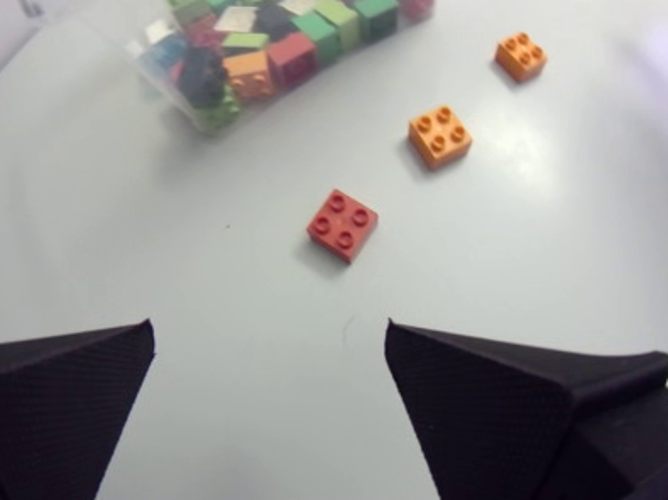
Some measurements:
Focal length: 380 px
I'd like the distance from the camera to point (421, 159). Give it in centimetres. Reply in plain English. Roughly 25.0 cm from the viewpoint.
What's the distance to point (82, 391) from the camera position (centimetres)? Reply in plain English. Close to 6.7 cm.
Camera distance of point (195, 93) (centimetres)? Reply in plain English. Close to 21.6 cm.
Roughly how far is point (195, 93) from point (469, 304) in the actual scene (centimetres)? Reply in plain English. About 21.5 cm apart.
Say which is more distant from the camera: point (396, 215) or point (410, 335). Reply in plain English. The farther one is point (396, 215).
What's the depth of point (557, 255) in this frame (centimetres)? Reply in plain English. I'd estimate 22.6 cm.
